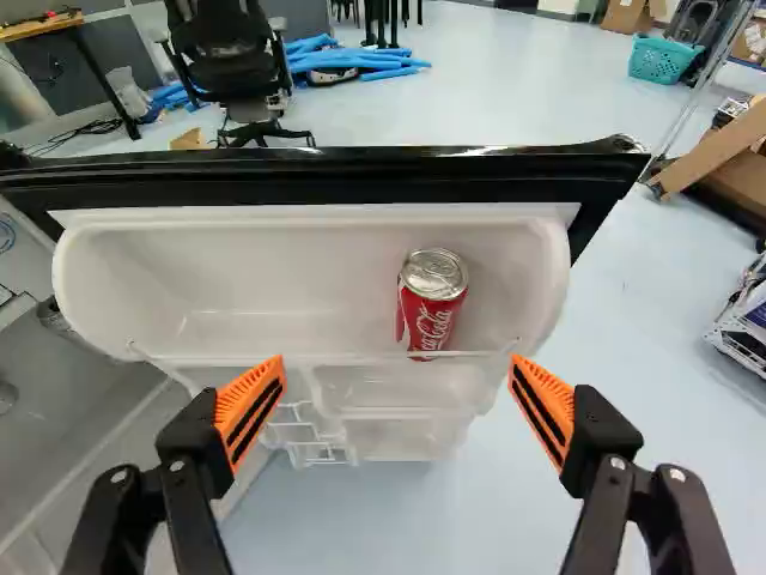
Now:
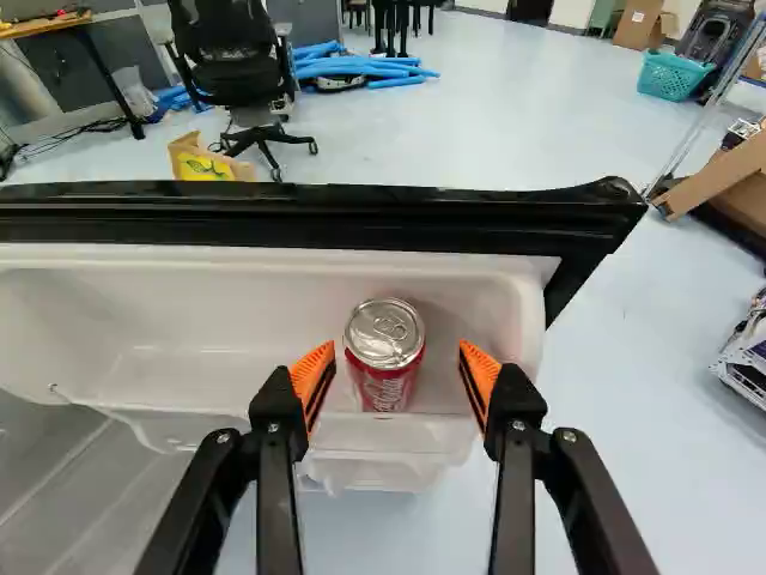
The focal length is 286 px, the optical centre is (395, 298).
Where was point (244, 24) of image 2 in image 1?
[239, 20]
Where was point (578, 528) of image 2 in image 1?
on the gripper
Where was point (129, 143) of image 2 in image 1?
[126, 143]
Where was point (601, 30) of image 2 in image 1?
[590, 15]
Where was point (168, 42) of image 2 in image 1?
[164, 40]
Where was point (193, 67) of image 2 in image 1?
[189, 64]
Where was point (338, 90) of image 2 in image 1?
[331, 83]
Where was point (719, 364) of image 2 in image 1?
[715, 333]
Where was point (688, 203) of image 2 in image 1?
[681, 182]
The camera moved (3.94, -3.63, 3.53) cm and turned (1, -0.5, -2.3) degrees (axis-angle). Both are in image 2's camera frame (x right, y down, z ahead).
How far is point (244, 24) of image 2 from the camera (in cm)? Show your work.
Match in image 1: (239, 20)
Lens distortion: too large to triangulate
Depth ≈ 127.3 cm
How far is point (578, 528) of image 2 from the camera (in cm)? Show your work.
Match in image 1: it moves with the camera, so can't triangulate
Depth ≈ 9.8 cm
